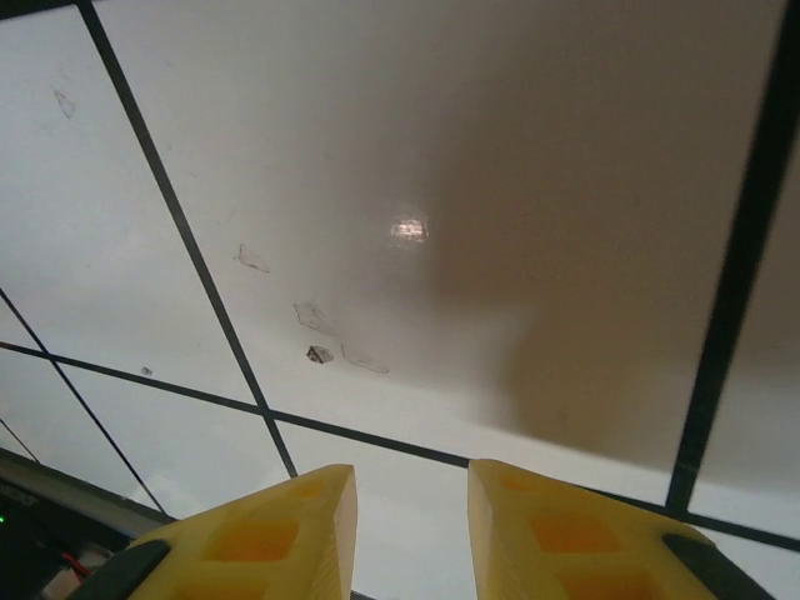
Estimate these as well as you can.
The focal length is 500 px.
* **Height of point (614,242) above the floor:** 0.000 metres.
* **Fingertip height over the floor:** 0.018 metres.
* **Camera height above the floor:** 0.066 metres.
